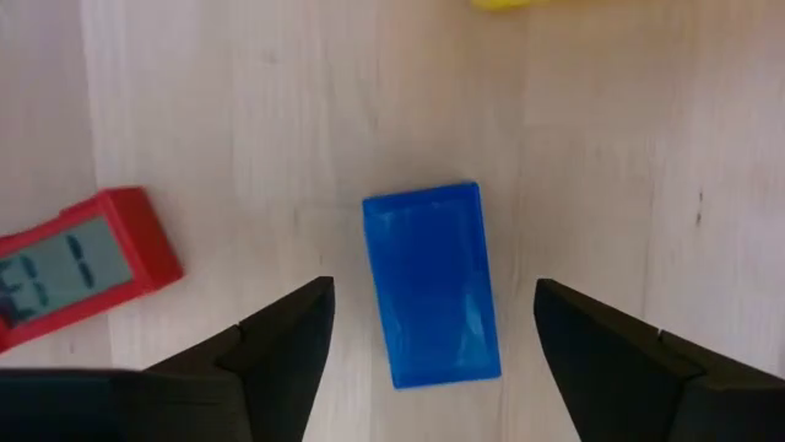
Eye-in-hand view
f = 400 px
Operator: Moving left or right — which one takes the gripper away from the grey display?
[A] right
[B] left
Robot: [A] right
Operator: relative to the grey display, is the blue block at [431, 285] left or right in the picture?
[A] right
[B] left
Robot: [A] right
